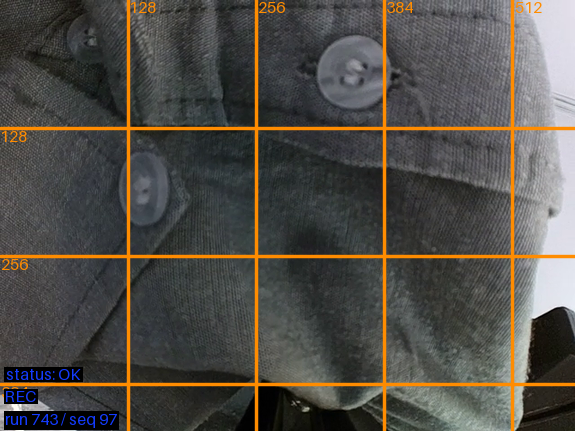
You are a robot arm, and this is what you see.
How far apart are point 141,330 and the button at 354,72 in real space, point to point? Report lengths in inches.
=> 3.3
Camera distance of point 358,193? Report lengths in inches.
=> 2.7
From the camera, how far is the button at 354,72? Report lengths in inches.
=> 2.2
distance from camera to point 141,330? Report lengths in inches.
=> 2.9
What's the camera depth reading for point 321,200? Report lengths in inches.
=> 2.8
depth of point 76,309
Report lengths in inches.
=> 2.8
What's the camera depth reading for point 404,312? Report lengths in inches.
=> 2.7
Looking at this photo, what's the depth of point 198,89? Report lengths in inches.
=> 2.7
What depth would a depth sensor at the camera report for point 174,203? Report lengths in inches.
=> 2.8
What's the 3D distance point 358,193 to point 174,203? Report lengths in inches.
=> 1.7
